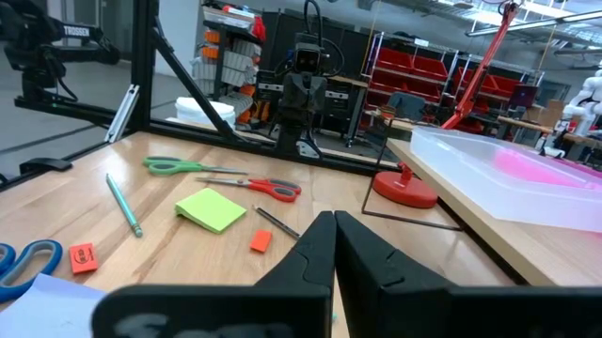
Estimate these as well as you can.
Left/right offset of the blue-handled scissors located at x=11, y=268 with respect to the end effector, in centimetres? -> It's 27.3 centimetres to the left.
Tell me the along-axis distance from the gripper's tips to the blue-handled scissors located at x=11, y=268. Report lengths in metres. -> It's 0.128 metres.
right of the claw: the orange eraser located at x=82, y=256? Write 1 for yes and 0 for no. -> 0
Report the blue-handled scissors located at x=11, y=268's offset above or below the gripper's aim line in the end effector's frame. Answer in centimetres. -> The gripper should go 12.3 centimetres down.
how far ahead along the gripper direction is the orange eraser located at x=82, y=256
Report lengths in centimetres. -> Roughly 16.2 centimetres ahead of the tips.
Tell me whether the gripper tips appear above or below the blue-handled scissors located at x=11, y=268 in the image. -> In the image, the gripper tips are above the blue-handled scissors located at x=11, y=268.
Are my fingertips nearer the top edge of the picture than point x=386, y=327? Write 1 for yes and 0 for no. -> 1.
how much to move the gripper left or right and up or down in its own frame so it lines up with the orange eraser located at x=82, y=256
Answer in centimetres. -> It's 23.6 centimetres to the left and 13.7 centimetres down.
